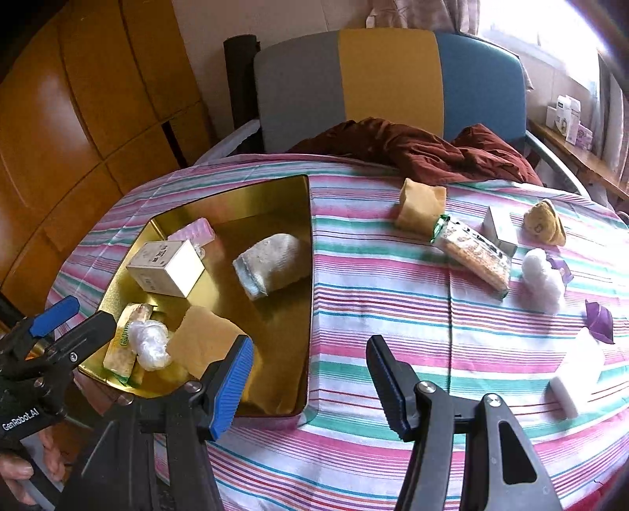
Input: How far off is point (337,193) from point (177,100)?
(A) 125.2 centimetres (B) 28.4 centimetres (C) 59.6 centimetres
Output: A
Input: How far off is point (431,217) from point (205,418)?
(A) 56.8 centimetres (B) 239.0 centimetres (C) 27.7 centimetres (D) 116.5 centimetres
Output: C
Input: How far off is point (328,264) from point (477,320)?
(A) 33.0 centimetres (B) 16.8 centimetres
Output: B
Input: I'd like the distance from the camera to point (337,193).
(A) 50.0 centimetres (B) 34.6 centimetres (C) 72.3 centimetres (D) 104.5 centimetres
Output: B
